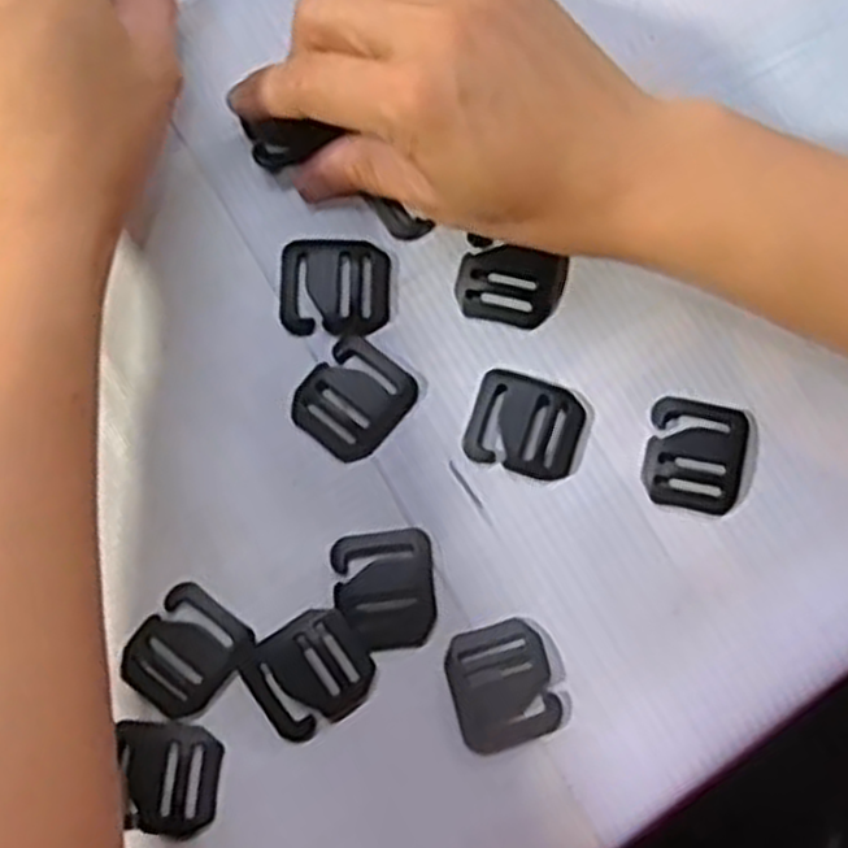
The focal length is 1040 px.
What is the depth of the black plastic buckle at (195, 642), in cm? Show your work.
Edge pixels: (223, 607), (144, 701)
Real size ≈ 3.7 cm
Size in pixels = √((223 - 144)² + (701 - 607)²) = 123 px
Distance = focal length × real size / size in pixels = 1040 × 3.7 / 123 = 31.3 cm
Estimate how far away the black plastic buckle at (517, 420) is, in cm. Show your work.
Edge pixels: (471, 411), (582, 444)
Real size ≈ 3.7 cm
Size in pixels = √((582 - 471)² + (444 - 411)²) = 116 px
Distance = focal length × real size / size in pixels = 1040 × 3.7 / 116 = 33.2 cm
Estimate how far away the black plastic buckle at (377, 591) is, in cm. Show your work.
Edge pixels: (384, 532), (384, 652)
Real size ≈ 3.7 cm
Size in pixels = 652 - 532 = 120 px
Distance = focal length × real size / size in pixels = 1040 × 3.7 / 120 = 32.1 cm
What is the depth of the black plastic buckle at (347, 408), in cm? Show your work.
Edge pixels: (389, 358), (316, 443)
Real size ≈ 3.6 cm
Size in pixels = √((389 - 316)² + (443 - 358)²) = 112 px
Distance = focal length × real size / size in pixels = 1040 × 3.6 / 112 = 33.4 cm
